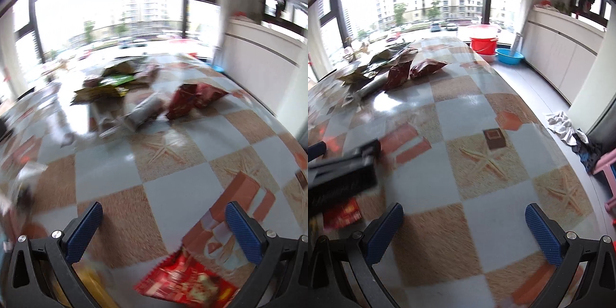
Checking: how far is the silver packet @ (x=143, y=111) from my camera right now?
A: 31.2 cm
B: 16.9 cm
Answer:
B
how far is the red snack packet @ (x=186, y=279) from the silver packet @ (x=143, y=111) in real life
A: 4.2 cm
B: 17.2 cm
C: 8.5 cm
Answer:
B
In terms of distance from the camera, does the checkered table @ (x=110, y=170) exceed the red snack packet @ (x=186, y=279)?
A: Yes
B: No
Answer:
A
Determine the distance from the checkered table @ (x=110, y=170) to the point at (x=181, y=98).
A: 5.6 cm
B: 46.8 cm
C: 23.1 cm
D: 11.4 cm
Answer:
D
